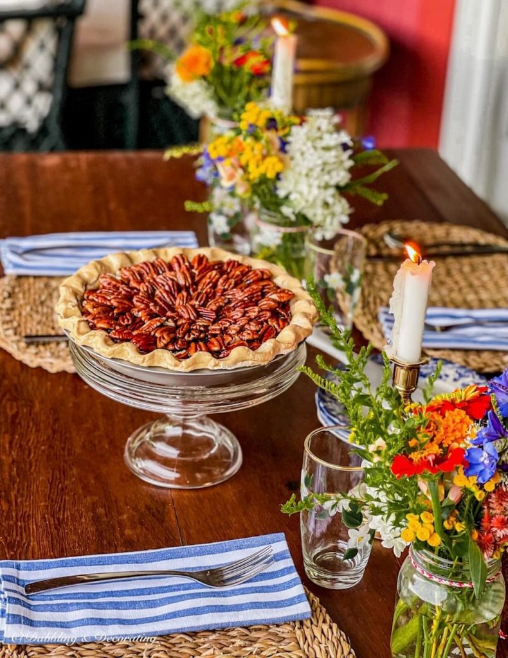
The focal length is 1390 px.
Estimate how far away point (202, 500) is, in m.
1.312
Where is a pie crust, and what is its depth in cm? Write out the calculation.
Pixel: (165, 356)
Edge pixels: (56, 304), (314, 322)
Size in the image = sqrt((314 - 56)^2 + (322 - 304)^2) = 259 px
Actual size: about 24.4 cm
Distance from the camera = focal length * actual size / size in the image = 1390 * 24.4 / 259 = 130.9 cm
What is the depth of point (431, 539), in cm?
104.9
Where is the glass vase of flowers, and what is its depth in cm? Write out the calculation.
Pixel: (290, 177)
Edge pixels: (199, 161), (384, 195)
Size in the image = sqrt((384 - 199)^2 + (195 - 161)^2) = 188 px
Actual size: about 21.7 cm
Distance from the camera = focal length * actual size / size in the image = 1390 * 21.7 / 188 = 160.4 cm
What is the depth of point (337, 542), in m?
1.213
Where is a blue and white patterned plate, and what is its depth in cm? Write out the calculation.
Pixel: (375, 373)
Edge pixels: (316, 405), (481, 375)
Size in the image = sqrt((481 - 316)^2 + (405 - 375)^2) = 168 px
Actual size: about 17.9 cm
Distance from the camera = focal length * actual size / size in the image = 1390 * 17.9 / 168 = 148.1 cm
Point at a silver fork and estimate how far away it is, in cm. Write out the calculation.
Pixel: (204, 576)
Edge pixels: (24, 587), (271, 562)
Size in the image = sqrt((271 - 24)^2 + (587 - 562)^2) = 248 px
Actual size: about 21.5 cm
Distance from the camera = focal length * actual size / size in the image = 1390 * 21.5 / 248 = 120.5 cm
